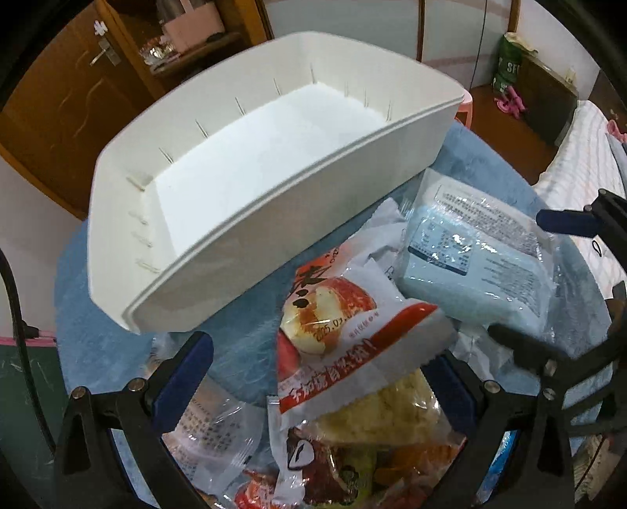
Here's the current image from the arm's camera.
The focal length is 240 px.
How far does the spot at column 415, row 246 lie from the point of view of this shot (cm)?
14.3
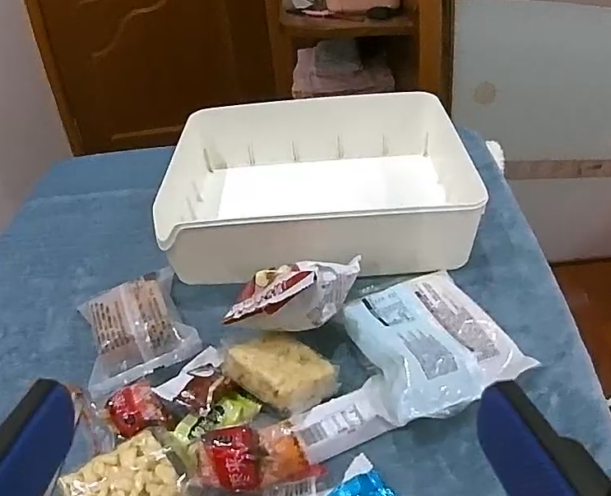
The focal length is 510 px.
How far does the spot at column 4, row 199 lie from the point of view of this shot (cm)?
138.1
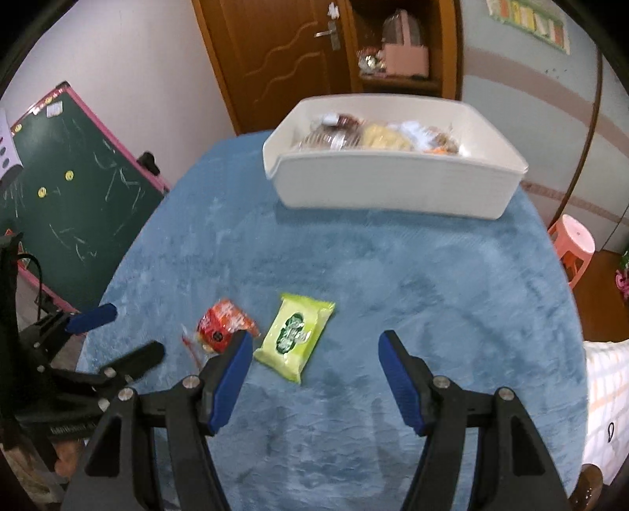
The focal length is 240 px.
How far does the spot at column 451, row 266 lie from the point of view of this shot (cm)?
21.4
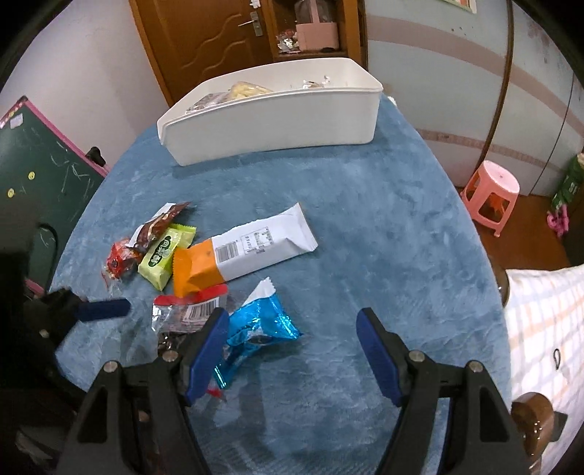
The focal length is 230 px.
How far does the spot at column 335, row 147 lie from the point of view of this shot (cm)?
26.6
